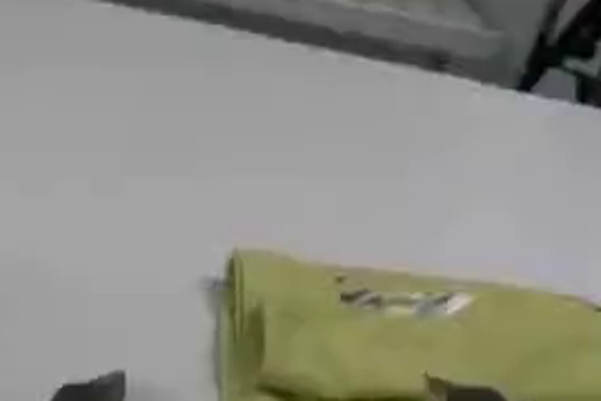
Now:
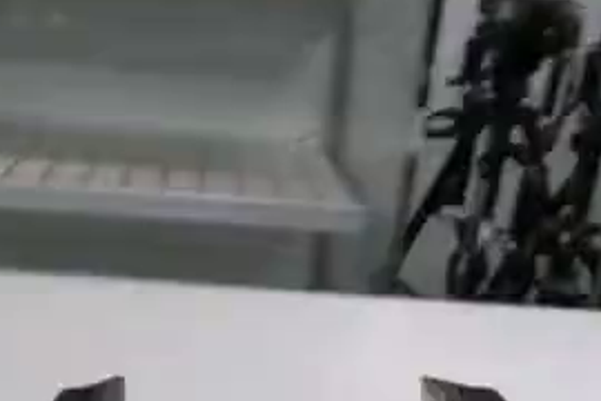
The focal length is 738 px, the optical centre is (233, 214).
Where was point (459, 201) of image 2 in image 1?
[589, 52]
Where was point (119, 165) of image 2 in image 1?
out of view
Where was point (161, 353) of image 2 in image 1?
[307, 95]
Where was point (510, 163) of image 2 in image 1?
out of view
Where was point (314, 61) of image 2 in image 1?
out of view
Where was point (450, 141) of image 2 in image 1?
out of view
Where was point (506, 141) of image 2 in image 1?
out of view
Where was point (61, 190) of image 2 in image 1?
out of view
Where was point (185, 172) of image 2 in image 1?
out of view
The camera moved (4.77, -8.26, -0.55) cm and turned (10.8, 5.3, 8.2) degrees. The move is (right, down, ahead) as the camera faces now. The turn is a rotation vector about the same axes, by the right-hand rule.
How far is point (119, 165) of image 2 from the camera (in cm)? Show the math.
In image 1: out of view, so can't triangulate
Depth ≈ 116.4 cm
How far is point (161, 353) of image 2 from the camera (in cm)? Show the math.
In image 1: (307, 95)
Lens distortion: small
With the camera's turn undone = (307, 95) rotated by (-10.8, -5.3, -8.2) degrees = (230, 231)
Shift in y = 231 - 353 = -122 px
Pixels from centre = 231 - 214 = 17 px
Depth = (focal length × move down - pixels from centre × move ahead) / shift = (738 × (-8.26) - 17 × (-0.55)) / (-122) = (-6095.88 - (-9.35)) / (-122) = -6086.53 / (-122) = 49.9 cm
